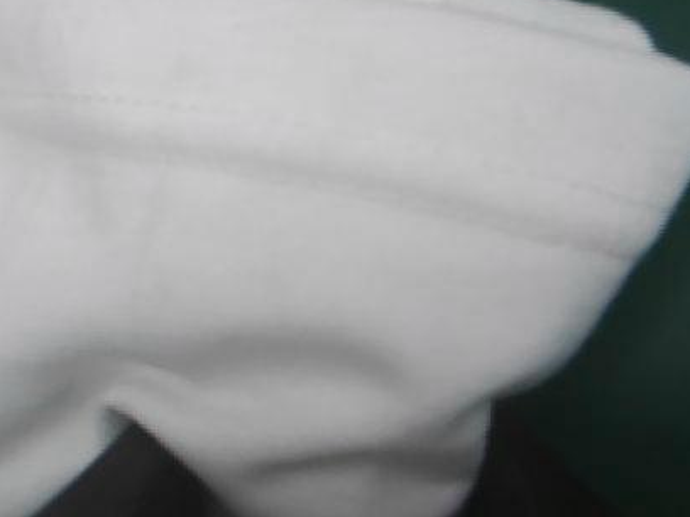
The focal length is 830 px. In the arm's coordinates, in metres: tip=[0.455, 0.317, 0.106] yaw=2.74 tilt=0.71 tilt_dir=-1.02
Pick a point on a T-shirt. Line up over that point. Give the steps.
T-shirt: at (256, 208)
Going straight down, the gripper lands at: (328, 455)
Error right in the picture ~ 0.002 m
Error up in the picture ~ 0.036 m
Picture right, in the arm's axes = (cos(yaw), sin(yaw)) = (cos(2.74), sin(2.74)) = (-0.920, 0.391)
Picture up, in the arm's axes = (-sin(yaw), cos(yaw)) = (-0.391, -0.920)
Move = error right * picture right + error up * picture up = 0.002 * (-0.920, 0.391) + 0.036 * (-0.391, -0.920) = (-0.016, -0.032) m
Goal = tip + move = (0.455, 0.317) + (-0.016, -0.032) = (0.439, 0.285) m
Distance to move = sqrt((-0.016)**2 + (-0.032)**2) = 0.036 m
Lined up before moving (within 0.02 m)? 0.036 >= 0.02, so no
